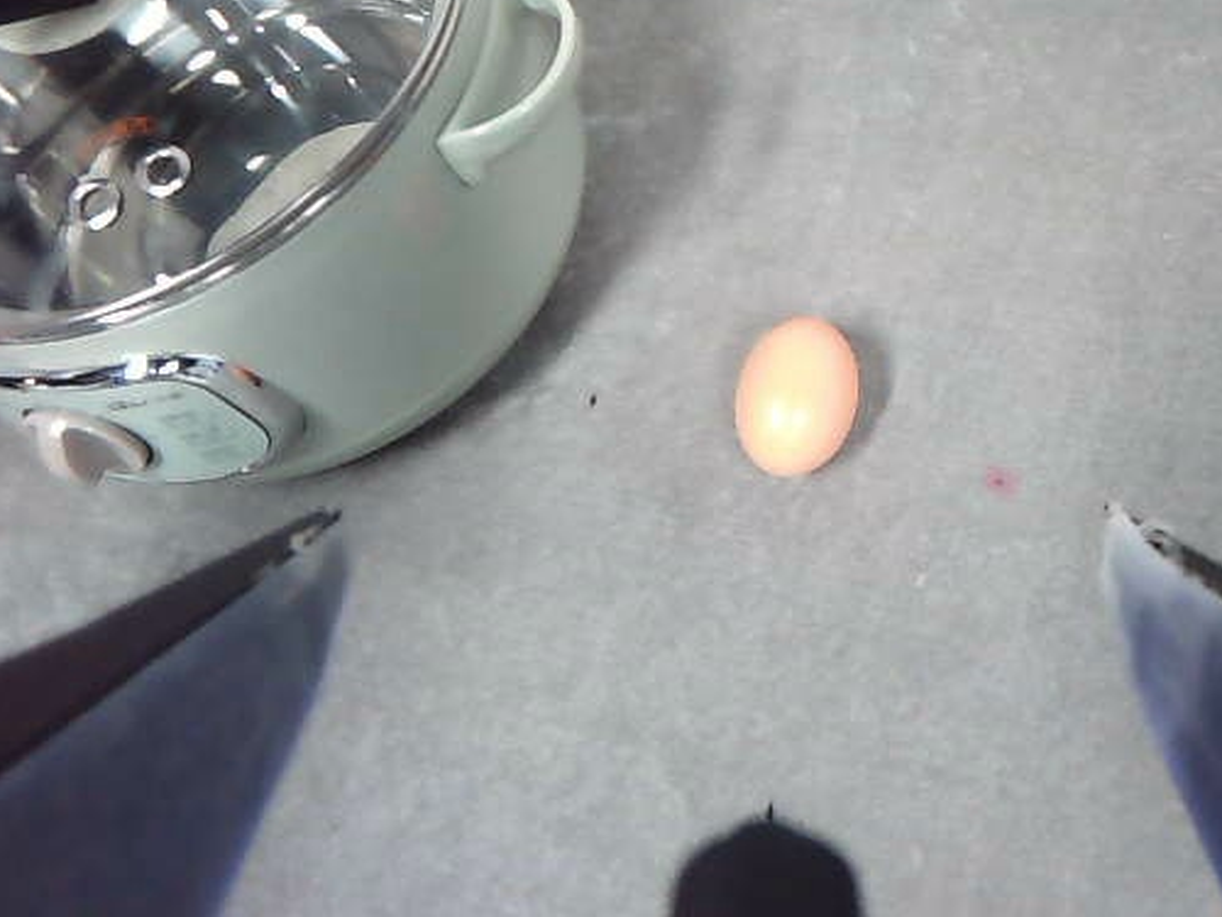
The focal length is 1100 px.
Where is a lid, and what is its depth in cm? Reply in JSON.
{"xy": [155, 133], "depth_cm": 45.3}
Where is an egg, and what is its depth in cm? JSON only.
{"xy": [795, 402], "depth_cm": 37.3}
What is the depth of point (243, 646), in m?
0.100
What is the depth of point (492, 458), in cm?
42.5
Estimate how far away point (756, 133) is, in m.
0.473
